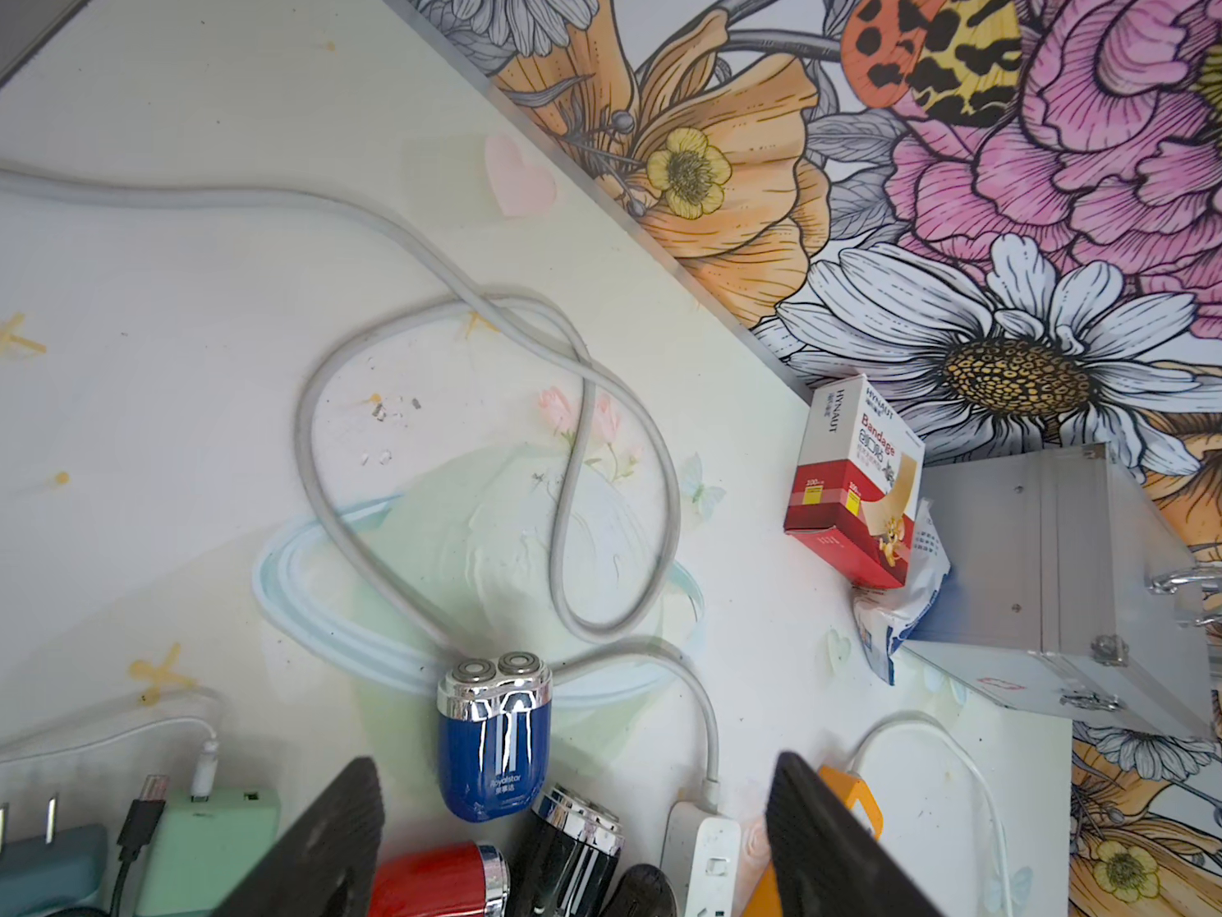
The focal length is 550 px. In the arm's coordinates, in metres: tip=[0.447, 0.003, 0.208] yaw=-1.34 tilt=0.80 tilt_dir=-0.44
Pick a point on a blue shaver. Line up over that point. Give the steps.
Blue shaver: at (495, 743)
Going straight down, the gripper lands at: (354, 640)
Gap right in the image ≈ 0.057 m
Gap up in the image ≈ -0.043 m
Image right, in the arm's axes = (cos(yaw), sin(yaw)) = (cos(-1.34), sin(-1.34)) = (0.229, -0.973)
Image up, in the arm's axes = (-sin(yaw), cos(yaw)) = (0.973, 0.229)
Move = gap right * image right + gap up * image up = 0.057 * (0.229, -0.973) + (-0.043) * (0.973, 0.229) = (-0.029, -0.065) m
Target = tip + move = (0.447, 0.003) + (-0.029, -0.065) = (0.418, -0.062) m
Length of the move = sqrt((-0.029)^2 + (-0.065)^2) = 0.071 m
Already lined up (within 0.02 m)? 0.071 >= 0.02, so no
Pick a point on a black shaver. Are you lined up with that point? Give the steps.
Black shaver: at (564, 878)
Going straight down, the gripper lands at: (354, 640)
Gap right in the image ≈ 0.098 m
Gap up in the image ≈ -0.112 m
Image right, in the arm's axes = (cos(yaw), sin(yaw)) = (cos(-1.34), sin(-1.34)) = (0.229, -0.973)
Image up, in the arm's axes = (-sin(yaw), cos(yaw)) = (0.973, 0.229)
Move = gap right * image right + gap up * image up = 0.098 * (0.229, -0.973) + (-0.112) * (0.973, 0.229) = (-0.087, -0.121) m
Target = tip + move = (0.447, 0.003) + (-0.087, -0.121) = (0.360, -0.118) m
Length of the move = sqrt((-0.087)^2 + (-0.121)^2) = 0.149 m
Lined up (within 0.02 m)? 0.149 >= 0.02, so no
